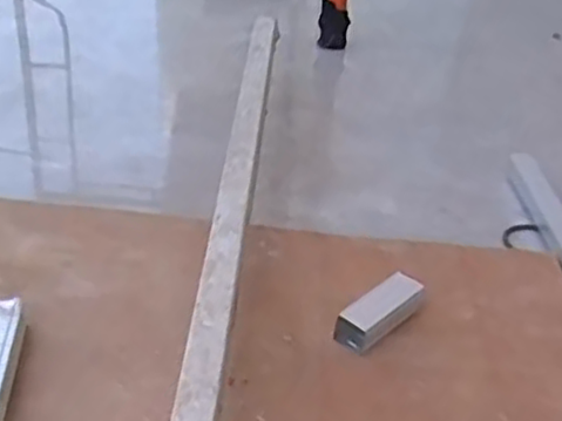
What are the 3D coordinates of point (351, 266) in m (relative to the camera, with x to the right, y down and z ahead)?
(0.085, 0.068, 0.952)

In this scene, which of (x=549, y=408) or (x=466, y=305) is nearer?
(x=549, y=408)

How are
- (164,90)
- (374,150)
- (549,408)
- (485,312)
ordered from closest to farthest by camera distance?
(549,408) < (485,312) < (374,150) < (164,90)

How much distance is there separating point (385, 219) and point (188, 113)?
446 mm

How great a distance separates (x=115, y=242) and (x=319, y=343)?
28.8 centimetres

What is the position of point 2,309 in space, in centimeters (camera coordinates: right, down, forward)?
(-28.2, 10.0, 78.2)

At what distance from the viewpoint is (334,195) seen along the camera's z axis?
1.14 metres

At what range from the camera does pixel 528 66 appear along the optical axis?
163.5cm

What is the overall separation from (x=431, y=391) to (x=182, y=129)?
0.71 meters

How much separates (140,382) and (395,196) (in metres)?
0.53

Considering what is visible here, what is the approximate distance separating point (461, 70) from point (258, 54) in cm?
56.4

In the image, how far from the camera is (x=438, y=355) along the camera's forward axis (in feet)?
2.72

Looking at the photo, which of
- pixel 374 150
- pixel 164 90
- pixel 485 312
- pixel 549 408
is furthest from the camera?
pixel 164 90

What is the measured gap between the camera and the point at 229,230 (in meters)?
0.83

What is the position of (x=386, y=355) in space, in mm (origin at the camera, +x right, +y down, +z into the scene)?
(110, 151, 820)

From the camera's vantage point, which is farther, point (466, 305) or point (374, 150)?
point (374, 150)

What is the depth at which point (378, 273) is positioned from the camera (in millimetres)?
935

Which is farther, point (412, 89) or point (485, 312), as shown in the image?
point (412, 89)

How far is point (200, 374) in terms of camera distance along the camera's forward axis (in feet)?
2.14

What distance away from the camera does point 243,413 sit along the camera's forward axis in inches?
29.09

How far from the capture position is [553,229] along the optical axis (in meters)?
1.06

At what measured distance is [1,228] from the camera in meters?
0.95

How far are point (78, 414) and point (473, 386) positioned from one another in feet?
1.28
